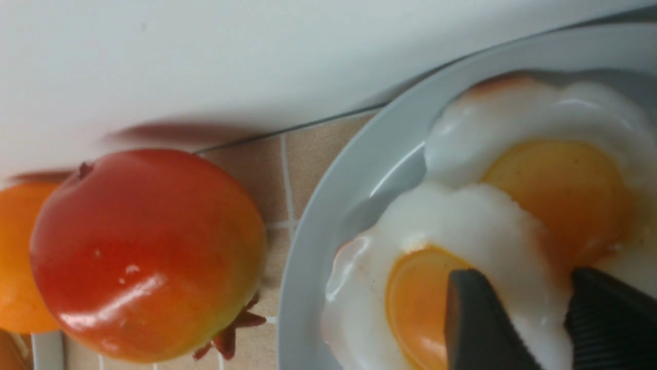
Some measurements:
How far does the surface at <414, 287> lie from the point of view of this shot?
13.4 centimeters.
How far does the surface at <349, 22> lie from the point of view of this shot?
10.0 centimeters.
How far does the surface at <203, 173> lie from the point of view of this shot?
16.0 centimeters.
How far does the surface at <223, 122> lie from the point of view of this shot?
16.7 centimeters.
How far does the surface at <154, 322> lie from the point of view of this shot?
14.4 centimeters.
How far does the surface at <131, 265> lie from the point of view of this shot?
13.9 centimeters.
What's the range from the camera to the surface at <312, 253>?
16.6 centimeters.
